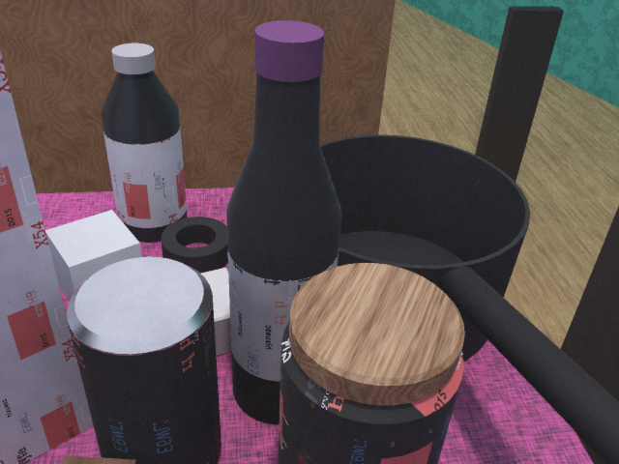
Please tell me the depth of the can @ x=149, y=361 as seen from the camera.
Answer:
About 266 millimeters.
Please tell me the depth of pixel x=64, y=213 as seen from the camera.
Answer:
About 548 millimeters.
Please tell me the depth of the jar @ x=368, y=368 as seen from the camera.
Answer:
About 228 millimeters.
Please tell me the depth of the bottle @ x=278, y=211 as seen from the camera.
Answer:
About 291 millimeters.
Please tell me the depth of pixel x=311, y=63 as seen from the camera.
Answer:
About 263 millimeters.
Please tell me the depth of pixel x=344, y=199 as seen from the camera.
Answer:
About 515 millimeters.
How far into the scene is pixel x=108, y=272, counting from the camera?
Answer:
About 298 millimeters.
